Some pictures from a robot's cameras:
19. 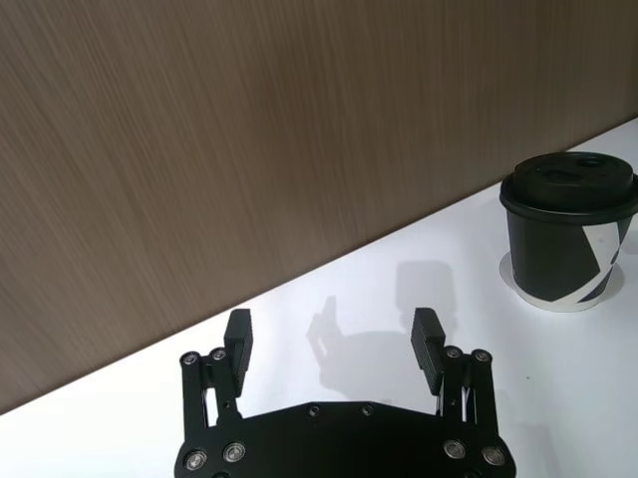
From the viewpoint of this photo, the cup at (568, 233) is 256 mm away.
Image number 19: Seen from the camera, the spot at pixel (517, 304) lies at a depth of 312 mm.
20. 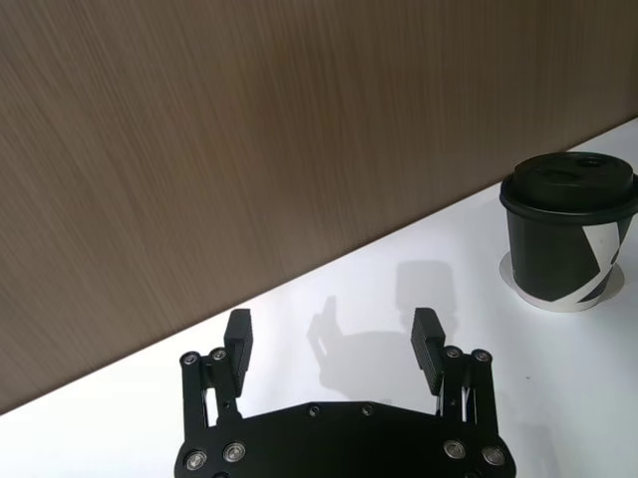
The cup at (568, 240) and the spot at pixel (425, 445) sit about 213 mm from each other.
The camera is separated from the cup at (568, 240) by 260 mm.
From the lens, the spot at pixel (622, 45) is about 521 mm away.
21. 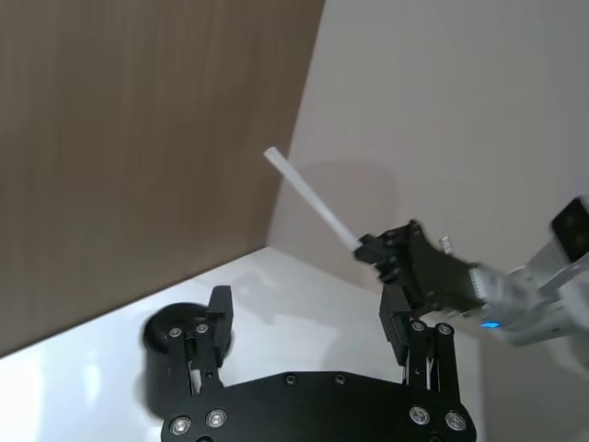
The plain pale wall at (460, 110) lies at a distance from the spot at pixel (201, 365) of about 668 mm.
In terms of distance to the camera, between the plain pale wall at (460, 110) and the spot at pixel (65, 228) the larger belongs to the plain pale wall at (460, 110).
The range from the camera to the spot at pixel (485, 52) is 615 mm.
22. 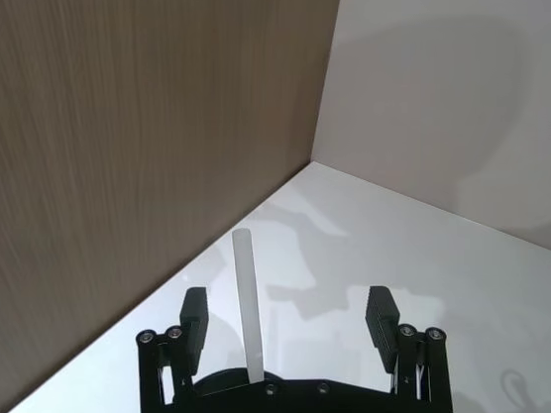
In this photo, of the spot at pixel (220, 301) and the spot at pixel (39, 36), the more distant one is the spot at pixel (220, 301).
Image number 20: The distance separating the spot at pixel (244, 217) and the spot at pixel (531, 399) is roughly 270 mm.
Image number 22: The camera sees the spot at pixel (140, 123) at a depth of 303 mm.
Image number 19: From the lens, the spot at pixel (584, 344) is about 267 mm away.
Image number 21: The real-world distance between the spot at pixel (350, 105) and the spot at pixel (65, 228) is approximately 557 mm.
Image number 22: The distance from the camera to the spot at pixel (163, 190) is 361 mm.
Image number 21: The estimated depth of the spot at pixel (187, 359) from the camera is 141 mm.
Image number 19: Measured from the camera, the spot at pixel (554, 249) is 269 mm away.
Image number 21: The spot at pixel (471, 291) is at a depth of 329 mm.
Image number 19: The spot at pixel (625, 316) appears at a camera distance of 281 mm.
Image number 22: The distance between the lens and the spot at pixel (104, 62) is 254 mm.
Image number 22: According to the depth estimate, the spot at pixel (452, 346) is 398 mm from the camera.
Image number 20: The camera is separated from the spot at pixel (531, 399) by 241 mm.
